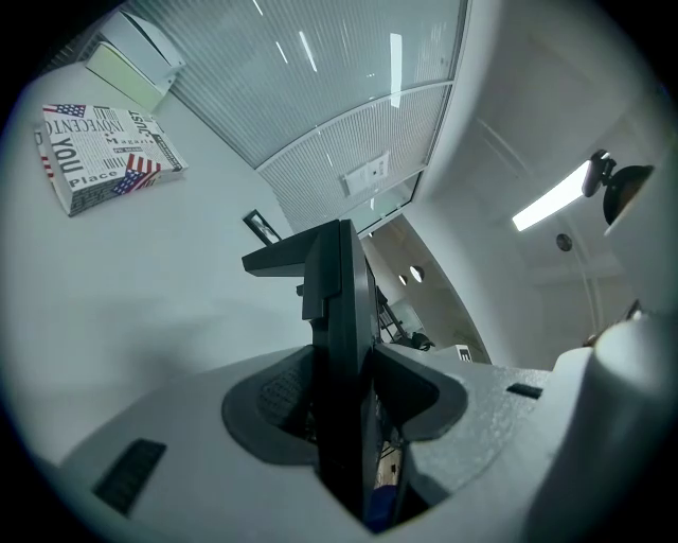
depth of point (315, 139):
32.5 in
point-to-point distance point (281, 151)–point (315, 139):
8.9 in
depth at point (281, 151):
30.7 in
